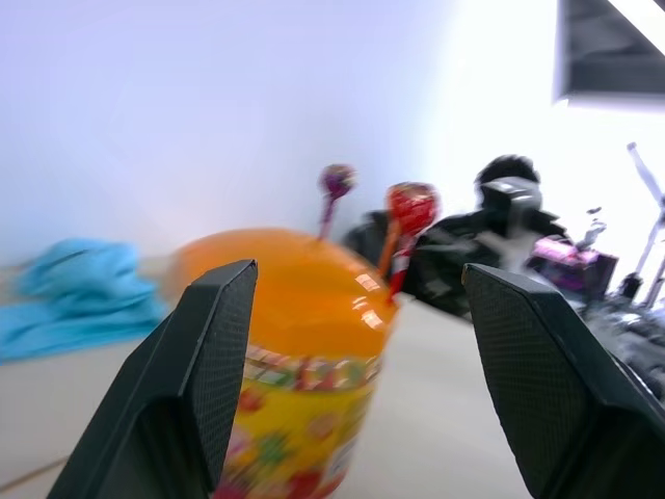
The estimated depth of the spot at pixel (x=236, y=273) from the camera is 8.5 centimeters.
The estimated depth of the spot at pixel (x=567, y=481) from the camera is 6.4 centimeters.
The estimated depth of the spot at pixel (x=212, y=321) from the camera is 6.8 centimeters.
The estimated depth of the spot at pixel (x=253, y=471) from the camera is 21.6 centimeters.
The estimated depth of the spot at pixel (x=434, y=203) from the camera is 21.7 centimeters.
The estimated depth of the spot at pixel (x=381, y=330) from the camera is 22.0 centimeters.
